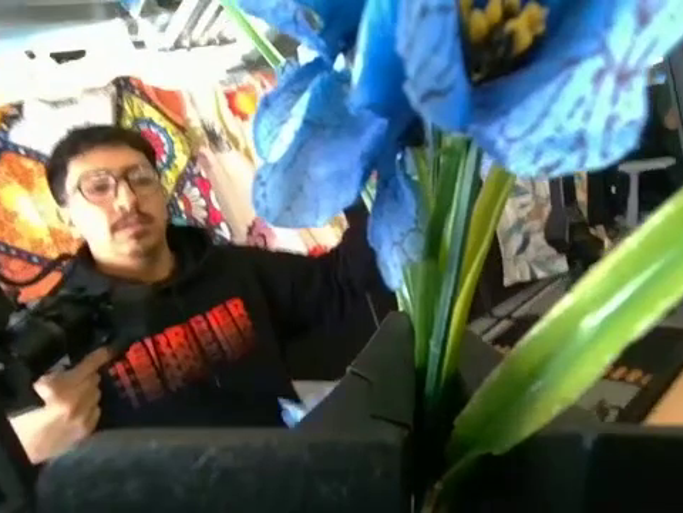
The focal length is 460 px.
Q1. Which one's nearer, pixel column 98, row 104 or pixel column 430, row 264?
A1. Measured from the camera, the closer of pixel column 98, row 104 and pixel column 430, row 264 is pixel column 430, row 264.

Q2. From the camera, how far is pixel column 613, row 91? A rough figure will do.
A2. Measured from the camera, pixel column 613, row 91 is 6 cm away.

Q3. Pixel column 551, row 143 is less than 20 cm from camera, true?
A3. Yes

